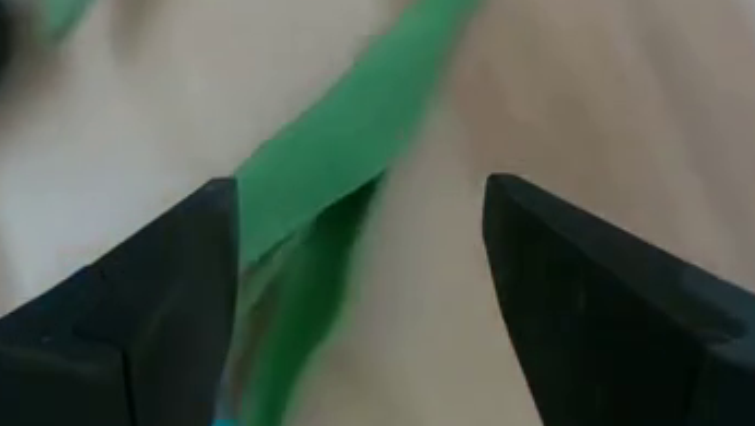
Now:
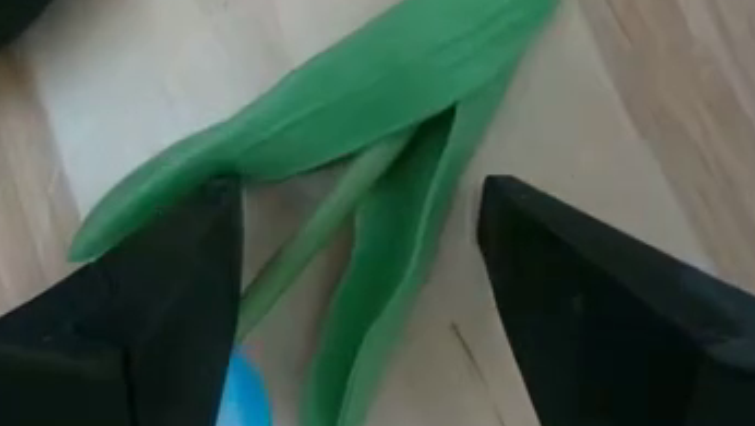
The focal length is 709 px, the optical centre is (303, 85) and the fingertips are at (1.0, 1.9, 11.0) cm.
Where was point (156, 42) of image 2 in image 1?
[85, 124]
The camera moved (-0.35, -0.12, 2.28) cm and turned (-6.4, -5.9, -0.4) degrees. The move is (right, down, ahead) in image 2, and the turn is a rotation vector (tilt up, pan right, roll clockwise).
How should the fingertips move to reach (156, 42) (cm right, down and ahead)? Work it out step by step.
Same point in image 1: (85, 124)
Lens distortion: small
With the camera's turn undone = (85, 124) rotated by (6.4, 5.9, 0.4) degrees = (163, 43)
Parallax in x = 163 - 156 = 7 px, too small to triangulate
Depth by eye ~ 12.0 cm
Right of the camera = (x - centre x) * depth / focal length = (156 - 303) * 12.0 / 709 = -2.5 cm
Down from the camera = (y - centre y) * depth / focal length = (42 - 85) * 12.0 / 709 = -0.7 cm
From the fingertips = (right, down, depth) - fingertips = (-2.5, -0.7, 12.0) - (1.0, 1.9, 11.0) = (-3.5, -2.6, 1.0) cm
If I closed now, would that point be between the fingertips? no
